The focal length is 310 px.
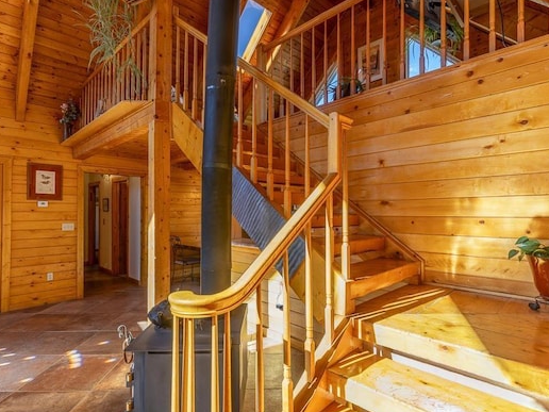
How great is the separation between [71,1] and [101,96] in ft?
3.31

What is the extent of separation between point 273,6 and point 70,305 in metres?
5.10

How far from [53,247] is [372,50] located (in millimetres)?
5516

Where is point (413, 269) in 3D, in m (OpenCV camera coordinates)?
(1.02, 0.47, 2.26)

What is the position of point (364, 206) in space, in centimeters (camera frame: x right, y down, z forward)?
(79, 0, 270)

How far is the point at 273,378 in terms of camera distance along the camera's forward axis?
232 centimetres

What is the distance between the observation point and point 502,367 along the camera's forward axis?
1.21 metres

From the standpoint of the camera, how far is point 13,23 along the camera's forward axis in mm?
3388

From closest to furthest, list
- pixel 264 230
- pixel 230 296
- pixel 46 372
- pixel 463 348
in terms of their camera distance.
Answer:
1. pixel 230 296
2. pixel 463 348
3. pixel 264 230
4. pixel 46 372

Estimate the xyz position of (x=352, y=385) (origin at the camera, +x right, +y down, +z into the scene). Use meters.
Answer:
(0.36, 0.82, 1.39)

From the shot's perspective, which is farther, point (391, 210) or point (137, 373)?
point (391, 210)

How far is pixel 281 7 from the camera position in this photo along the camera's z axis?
4.50 meters

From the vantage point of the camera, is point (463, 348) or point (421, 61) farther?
point (421, 61)

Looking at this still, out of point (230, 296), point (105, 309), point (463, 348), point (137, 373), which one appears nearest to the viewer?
point (230, 296)

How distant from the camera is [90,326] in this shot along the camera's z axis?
3434mm

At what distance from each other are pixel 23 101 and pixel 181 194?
8.65 feet

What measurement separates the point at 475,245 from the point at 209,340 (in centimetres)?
185

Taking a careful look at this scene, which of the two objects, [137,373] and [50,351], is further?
[50,351]

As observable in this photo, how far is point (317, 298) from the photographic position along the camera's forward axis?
1794mm

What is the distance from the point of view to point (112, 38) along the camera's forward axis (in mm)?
2627

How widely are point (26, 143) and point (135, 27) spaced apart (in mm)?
2496

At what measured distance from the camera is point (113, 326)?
3440 millimetres

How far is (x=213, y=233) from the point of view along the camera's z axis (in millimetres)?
1641
